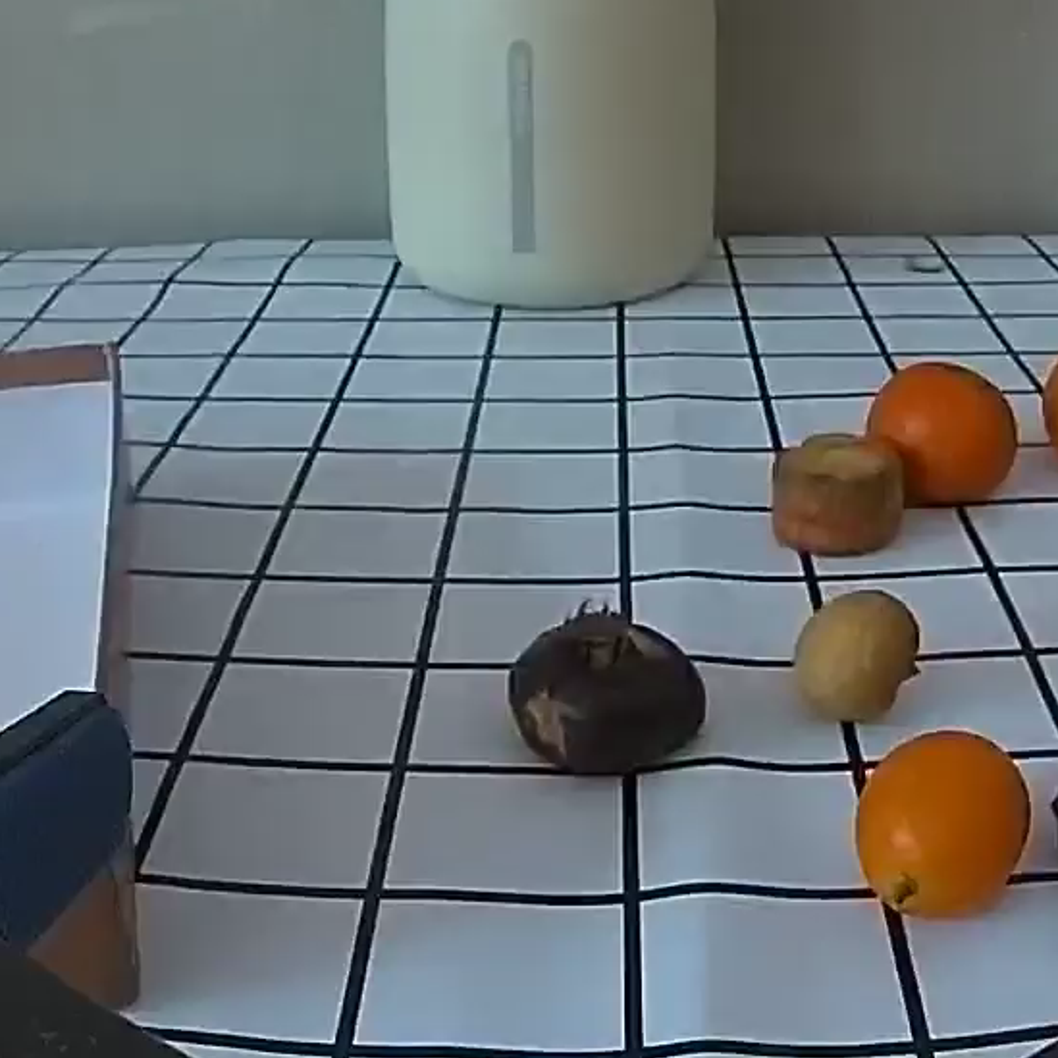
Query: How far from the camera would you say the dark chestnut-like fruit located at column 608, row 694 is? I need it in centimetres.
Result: 28.3cm
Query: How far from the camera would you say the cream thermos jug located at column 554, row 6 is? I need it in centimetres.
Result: 51.9cm
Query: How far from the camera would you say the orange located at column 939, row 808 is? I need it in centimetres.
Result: 23.6cm
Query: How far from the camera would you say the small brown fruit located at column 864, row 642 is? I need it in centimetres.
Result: 29.4cm
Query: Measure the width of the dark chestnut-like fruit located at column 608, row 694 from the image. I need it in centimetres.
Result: 3.6cm
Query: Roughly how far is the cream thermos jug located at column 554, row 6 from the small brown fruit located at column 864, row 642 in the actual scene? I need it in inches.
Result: 11.9in
